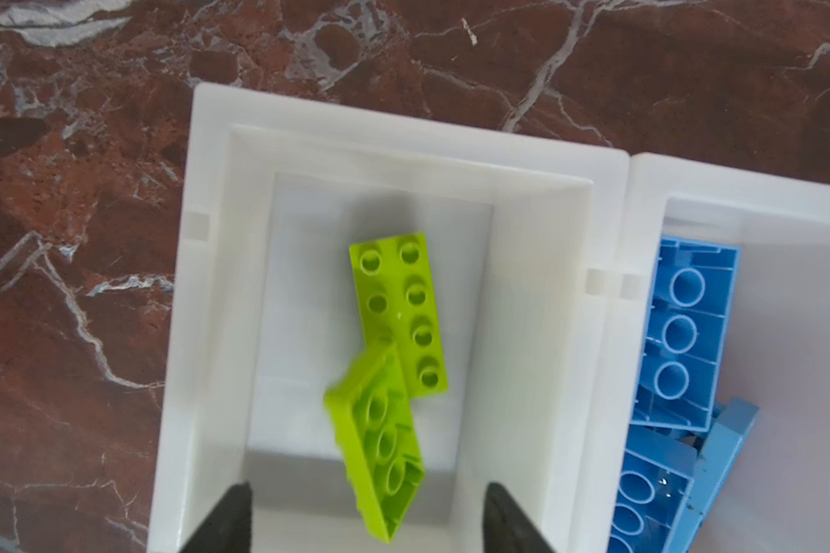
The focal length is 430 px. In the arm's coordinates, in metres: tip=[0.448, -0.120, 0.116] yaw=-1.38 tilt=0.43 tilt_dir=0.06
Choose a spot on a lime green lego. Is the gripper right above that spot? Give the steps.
Lime green lego: pixel (366, 402)
Going straight down, the gripper lands at: (352, 418)
Offset right in the picture ≈ 0.006 m
Offset up in the picture ≈ 0.004 m
Picture right, in the arm's axes = (cos(yaw), sin(yaw)) = (cos(-1.38), sin(-1.38)) = (0.190, -0.982)
Picture up, in the arm's axes = (-sin(yaw), cos(yaw)) = (0.982, 0.190)
Move = offset right · picture right + offset up · picture up = 0.006 · (0.190, -0.982) + 0.004 · (0.982, 0.190) = (0.005, -0.005) m
Goal = tip + move = (0.448, -0.120) + (0.005, -0.005) = (0.453, -0.125) m
Length of the move = √(0.005² + (-0.005)²) = 0.007 m
Lined up (within 0.02 m)? 0.007 < 0.02, so yes
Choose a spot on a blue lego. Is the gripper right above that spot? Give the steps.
Blue lego: pixel (696, 266)
Going straight down, the gripper lands at: (352, 418)
Offset right in the picture ≈ 0.126 m
Offset up in the picture ≈ 0.049 m
Picture right, in the arm's axes = (cos(yaw), sin(yaw)) = (cos(-1.38), sin(-1.38)) = (0.190, -0.982)
Picture up, in the arm's axes = (-sin(yaw), cos(yaw)) = (0.982, 0.190)
Move = offset right · picture right + offset up · picture up = 0.126 · (0.190, -0.982) + 0.049 · (0.982, 0.190) = (0.072, -0.114) m
Goal = tip + move = (0.448, -0.120) + (0.072, -0.114) = (0.520, -0.234) m
Length of the move = √(0.072² + (-0.114)²) = 0.135 m
Lined up (within 0.02 m)? 0.135 ≥ 0.02, so no
